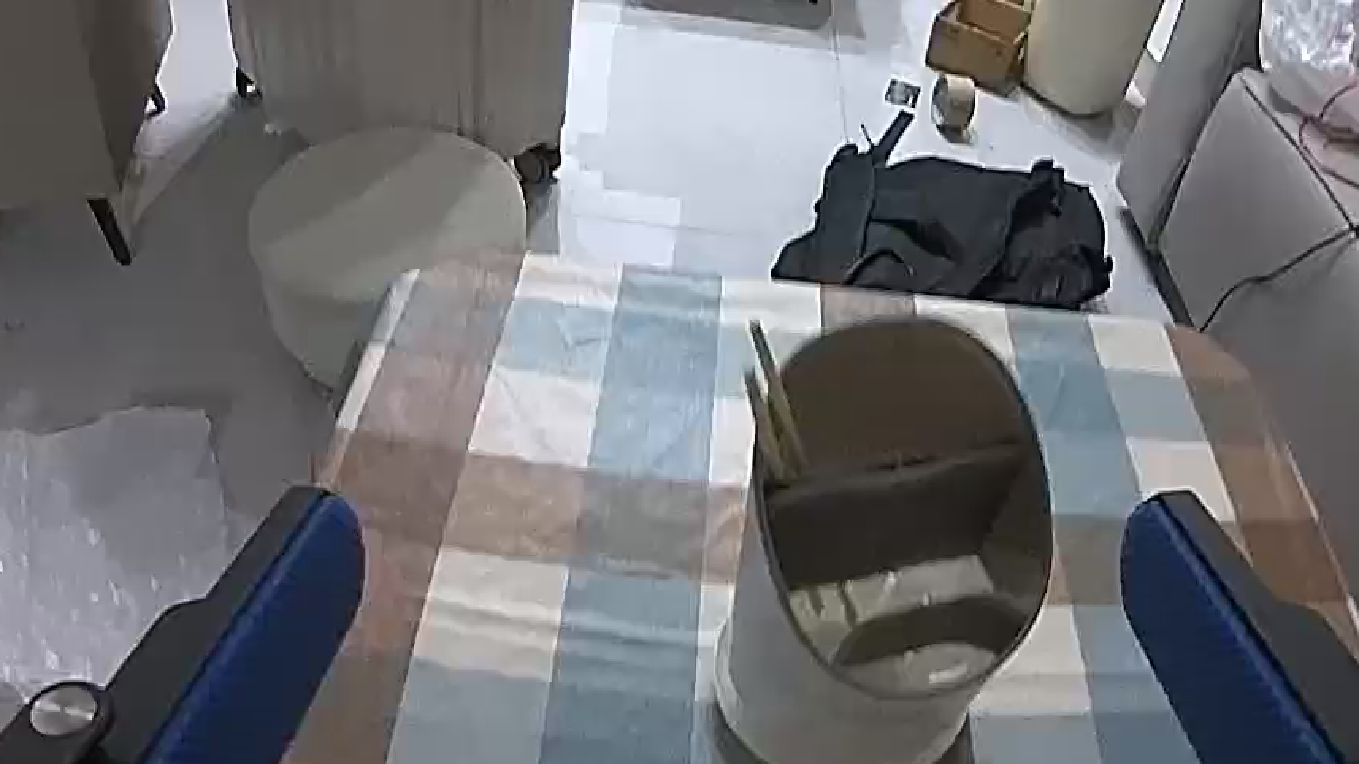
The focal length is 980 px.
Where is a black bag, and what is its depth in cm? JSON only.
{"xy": [945, 232], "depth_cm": 116.2}
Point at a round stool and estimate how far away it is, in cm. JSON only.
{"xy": [384, 224], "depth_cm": 87.0}
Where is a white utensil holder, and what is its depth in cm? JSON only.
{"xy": [836, 696], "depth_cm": 31.0}
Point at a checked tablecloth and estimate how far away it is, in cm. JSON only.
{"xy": [549, 683], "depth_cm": 39.0}
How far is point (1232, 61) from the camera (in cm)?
110.4
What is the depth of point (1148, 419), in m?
0.576
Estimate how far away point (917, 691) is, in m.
0.307
